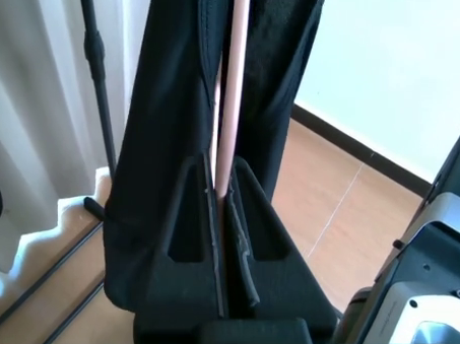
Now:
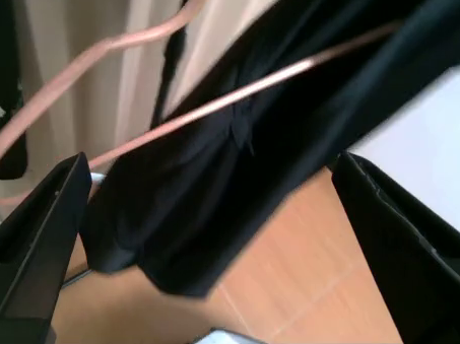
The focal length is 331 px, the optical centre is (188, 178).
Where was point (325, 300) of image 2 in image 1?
[327, 238]
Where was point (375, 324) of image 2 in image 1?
[379, 243]
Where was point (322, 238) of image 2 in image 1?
[307, 184]
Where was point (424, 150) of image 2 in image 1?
[369, 70]
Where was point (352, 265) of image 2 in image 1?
[342, 198]
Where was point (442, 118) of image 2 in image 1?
[373, 35]
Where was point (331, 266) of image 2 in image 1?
[323, 205]
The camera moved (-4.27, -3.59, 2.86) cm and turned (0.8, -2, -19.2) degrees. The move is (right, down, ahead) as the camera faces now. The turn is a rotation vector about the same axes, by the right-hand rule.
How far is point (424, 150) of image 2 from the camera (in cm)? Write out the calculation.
Same point in image 1: (369, 70)
Lens distortion: too large to triangulate
Estimated depth ≈ 122.1 cm
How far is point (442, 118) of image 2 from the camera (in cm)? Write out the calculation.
Same point in image 1: (373, 35)
Lens distortion: too large to triangulate
Estimated depth ≈ 113.3 cm
